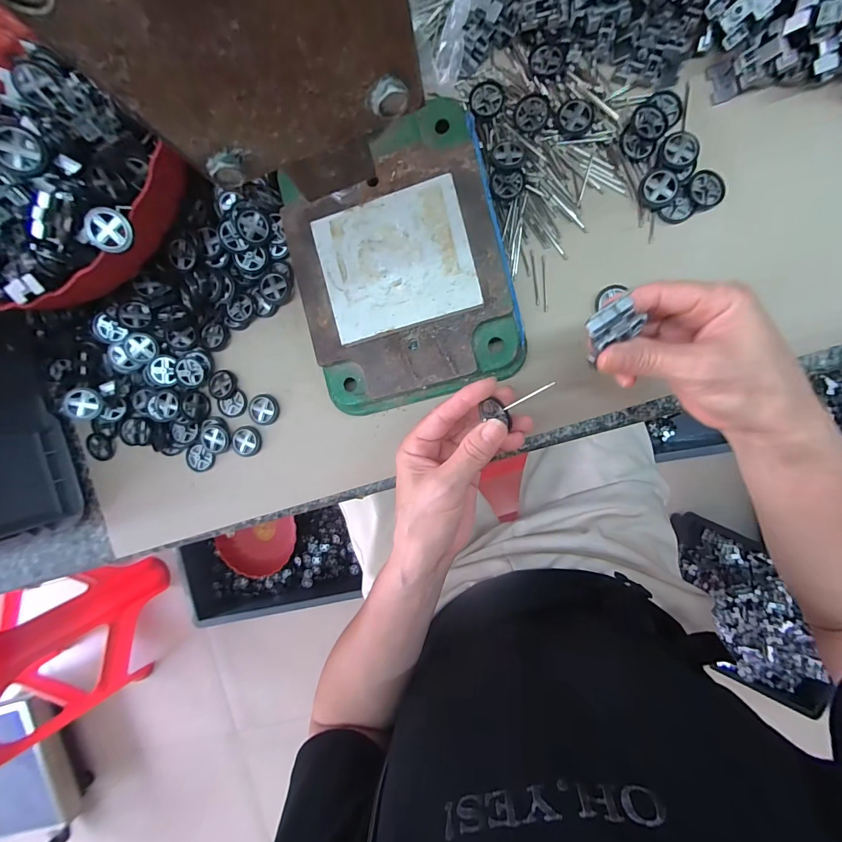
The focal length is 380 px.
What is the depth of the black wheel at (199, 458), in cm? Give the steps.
Edges: (185, 458), (216, 458)
True size: about 2.9 cm
Size in pixels = 216 - 185 = 31 px
Distance from the camera = focal length * true size / size in pixels = 380 * 2.9 / 31 = 35.5 cm
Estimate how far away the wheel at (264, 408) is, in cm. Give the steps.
Edges: (248, 410), (280, 410)
True size: about 2.9 cm
Size in pixels = 280 - 248 = 32 px
Distance from the camera = focal length * true size / size in pixels = 380 * 2.9 / 32 = 34.4 cm
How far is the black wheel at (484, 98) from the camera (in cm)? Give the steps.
Edges: (488, 79), (488, 118)
True size: about 3.1 cm
Size in pixels = 118 - 79 = 39 px
Distance from the camera = focal length * true size / size in pixels = 380 * 3.1 / 39 = 30.2 cm
